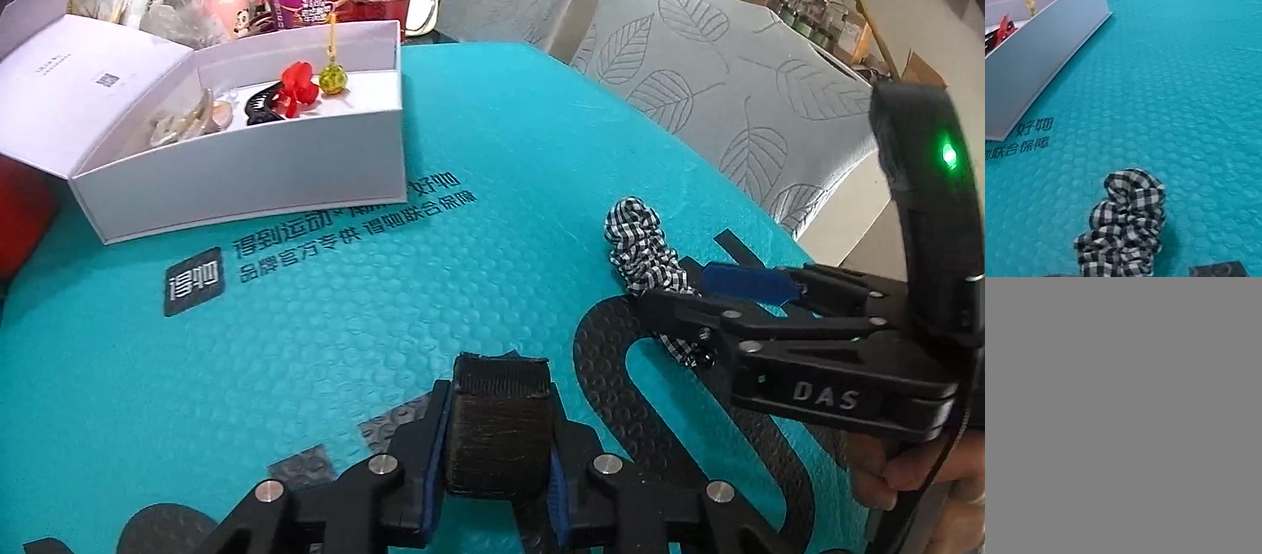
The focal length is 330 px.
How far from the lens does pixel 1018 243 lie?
15.6 centimetres

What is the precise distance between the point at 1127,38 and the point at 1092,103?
0.355ft

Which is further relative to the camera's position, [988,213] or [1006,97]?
[1006,97]

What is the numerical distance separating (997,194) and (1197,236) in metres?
0.119

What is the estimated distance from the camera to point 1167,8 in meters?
0.349

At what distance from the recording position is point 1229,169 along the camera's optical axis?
0.558ft

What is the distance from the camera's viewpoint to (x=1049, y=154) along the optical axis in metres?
0.202

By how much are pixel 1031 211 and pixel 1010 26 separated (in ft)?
0.746

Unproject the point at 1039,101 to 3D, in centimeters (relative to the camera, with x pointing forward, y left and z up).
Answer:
(25.3, 6.6, 3.0)

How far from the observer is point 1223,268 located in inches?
5.09

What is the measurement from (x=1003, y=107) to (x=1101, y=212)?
130mm

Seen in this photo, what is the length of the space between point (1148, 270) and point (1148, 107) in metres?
0.127

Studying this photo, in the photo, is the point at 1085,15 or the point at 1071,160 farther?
the point at 1085,15

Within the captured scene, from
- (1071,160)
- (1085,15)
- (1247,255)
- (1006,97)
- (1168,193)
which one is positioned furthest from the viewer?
(1085,15)

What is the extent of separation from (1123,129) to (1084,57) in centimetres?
11.7

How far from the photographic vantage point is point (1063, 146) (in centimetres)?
20.6

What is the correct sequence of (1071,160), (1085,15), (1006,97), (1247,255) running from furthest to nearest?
(1085,15) → (1006,97) → (1071,160) → (1247,255)

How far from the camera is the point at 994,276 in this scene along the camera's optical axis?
0.471 feet

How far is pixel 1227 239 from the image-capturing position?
0.140 m

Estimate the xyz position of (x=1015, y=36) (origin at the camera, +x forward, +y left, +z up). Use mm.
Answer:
(225, 79, 79)

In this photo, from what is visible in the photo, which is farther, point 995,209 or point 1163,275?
point 995,209

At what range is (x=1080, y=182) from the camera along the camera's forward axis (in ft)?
0.592

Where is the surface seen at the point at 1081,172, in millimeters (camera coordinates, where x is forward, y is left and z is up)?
(186, 24, -19)
